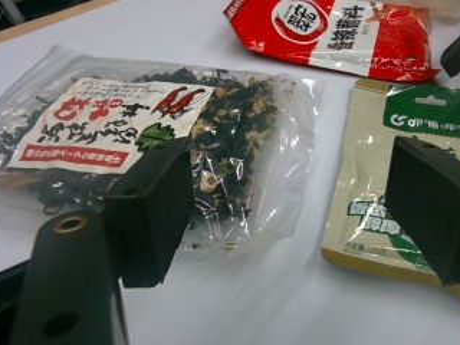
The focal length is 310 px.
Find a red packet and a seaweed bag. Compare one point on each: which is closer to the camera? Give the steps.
Red packet: pixel (360, 38), depth ≈ 32.1 cm
Seaweed bag: pixel (91, 108), depth ≈ 23.4 cm
Comparison: 23.4 < 32.1
Answer: seaweed bag
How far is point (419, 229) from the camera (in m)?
0.09
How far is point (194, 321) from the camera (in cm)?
16.3
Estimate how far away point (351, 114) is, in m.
0.26
